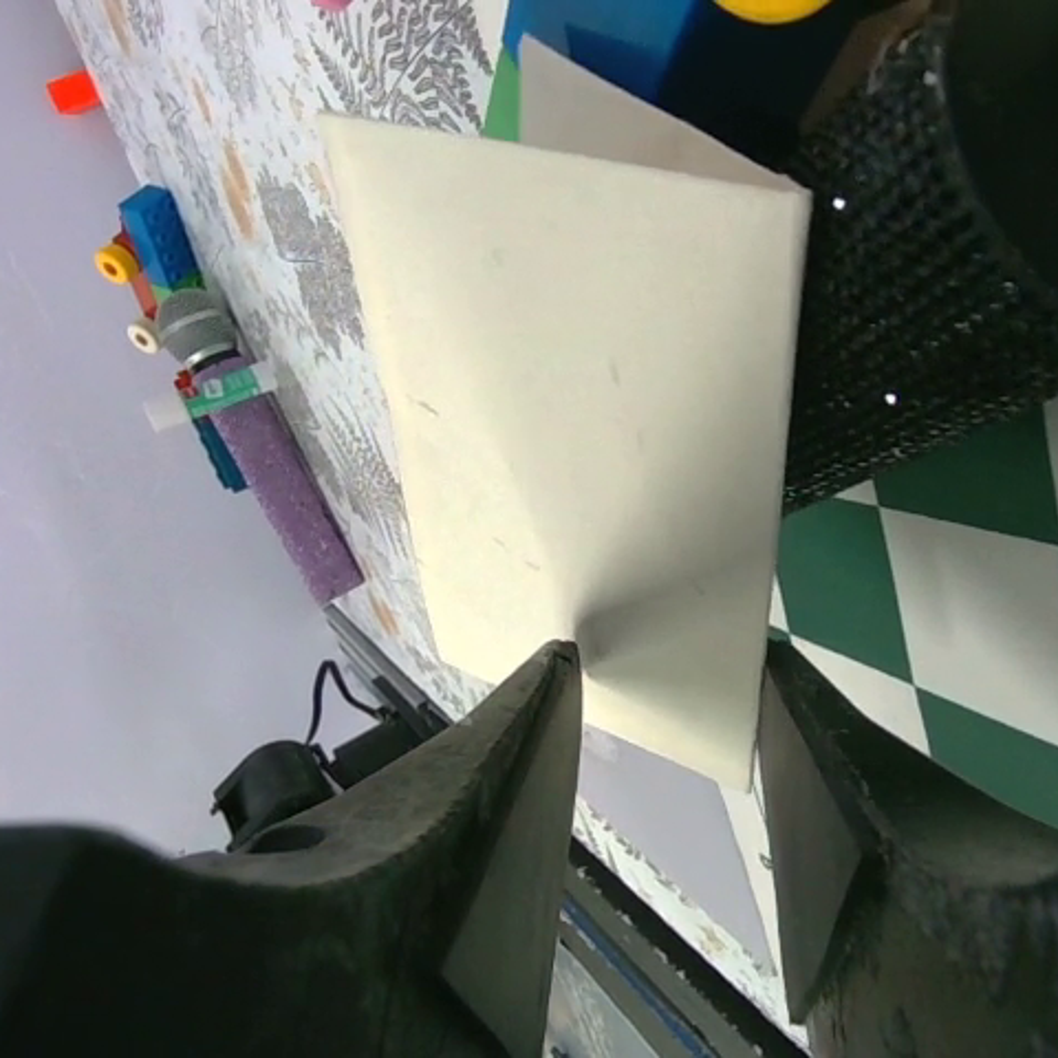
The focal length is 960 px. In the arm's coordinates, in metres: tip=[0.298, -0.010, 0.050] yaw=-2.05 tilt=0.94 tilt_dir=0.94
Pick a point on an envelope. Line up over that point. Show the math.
Envelope: at (576, 258)
Going straight down, the gripper lands at: (667, 657)
Offset right in the picture ≈ -0.008 m
Offset up in the picture ≈ 0.066 m
Picture right, in the arm's axes = (cos(yaw), sin(yaw)) = (cos(-2.05), sin(-2.05)) = (-0.461, -0.887)
Picture up, in the arm's axes = (-sin(yaw), cos(yaw)) = (0.887, -0.461)
Move = offset right × picture right + offset up × picture up = -0.008 × (-0.461, -0.887) + 0.066 × (0.887, -0.461) = (0.062, -0.023) m
New position = tip + move = (0.298, -0.010) + (0.062, -0.023) = (0.360, -0.033) m
Length of the move = √(0.062² + (-0.023)²) = 0.066 m
Lined up before moving (within 0.02 m)? 0.066 ≥ 0.02, so no
